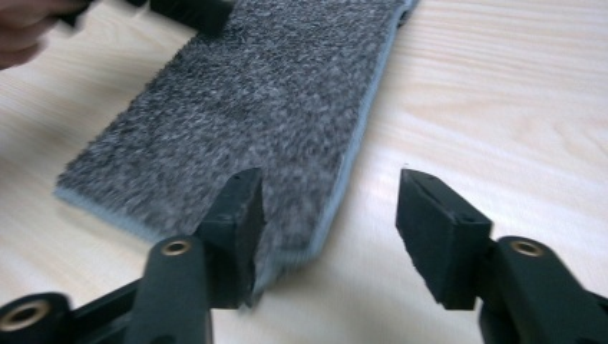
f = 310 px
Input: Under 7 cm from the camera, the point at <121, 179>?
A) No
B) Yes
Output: A
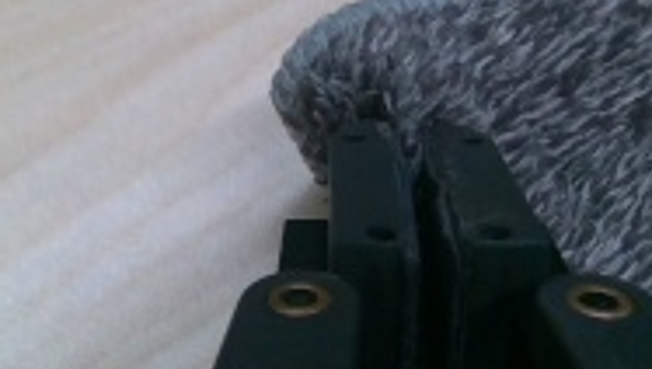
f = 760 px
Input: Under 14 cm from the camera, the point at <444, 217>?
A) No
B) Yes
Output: B
